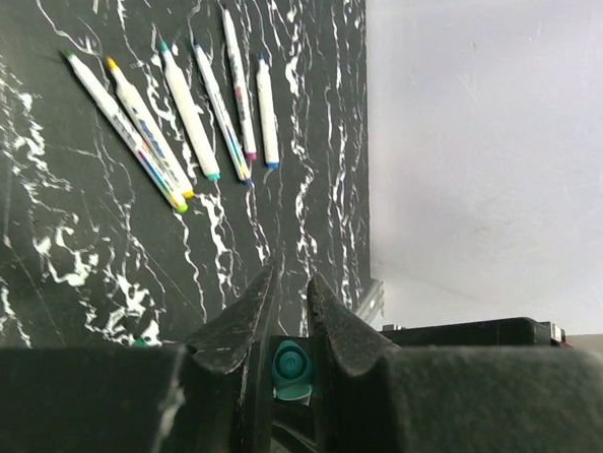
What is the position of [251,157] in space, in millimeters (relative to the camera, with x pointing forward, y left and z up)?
(381, 48, 66)

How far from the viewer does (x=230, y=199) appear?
1.225ft

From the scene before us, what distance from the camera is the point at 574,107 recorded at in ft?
1.852

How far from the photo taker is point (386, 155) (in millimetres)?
706

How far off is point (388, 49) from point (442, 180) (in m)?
0.234

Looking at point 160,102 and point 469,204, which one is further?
point 469,204

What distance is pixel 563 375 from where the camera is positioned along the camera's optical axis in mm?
33

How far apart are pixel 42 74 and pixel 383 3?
0.553 meters

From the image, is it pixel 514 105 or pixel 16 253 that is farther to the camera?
pixel 514 105

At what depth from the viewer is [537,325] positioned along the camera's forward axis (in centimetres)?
12.8

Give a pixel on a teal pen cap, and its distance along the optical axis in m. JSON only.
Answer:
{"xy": [292, 371], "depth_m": 0.111}

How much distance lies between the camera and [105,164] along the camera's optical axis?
256mm

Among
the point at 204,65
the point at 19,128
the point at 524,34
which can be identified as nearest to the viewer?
the point at 19,128

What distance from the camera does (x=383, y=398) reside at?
32 millimetres

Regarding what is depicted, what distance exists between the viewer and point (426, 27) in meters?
0.606

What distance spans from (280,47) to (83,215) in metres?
0.271

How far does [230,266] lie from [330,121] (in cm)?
26.1

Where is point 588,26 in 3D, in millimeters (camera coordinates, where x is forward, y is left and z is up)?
(527, -383, 266)
